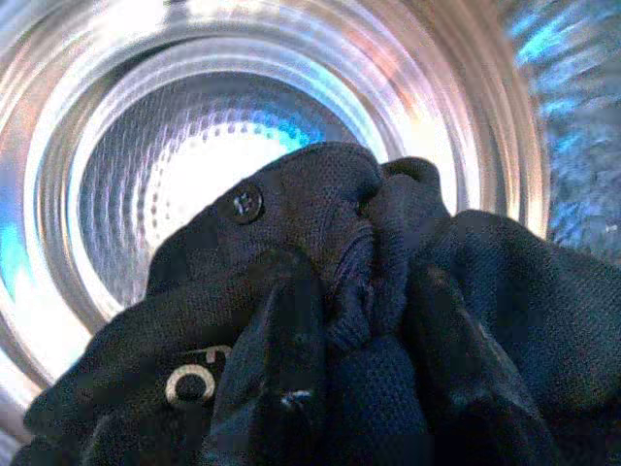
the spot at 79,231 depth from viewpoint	39.2 centimeters.
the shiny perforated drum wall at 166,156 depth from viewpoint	39.8 centimeters.
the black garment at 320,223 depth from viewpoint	9.5 centimeters.
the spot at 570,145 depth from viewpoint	35.1 centimeters.
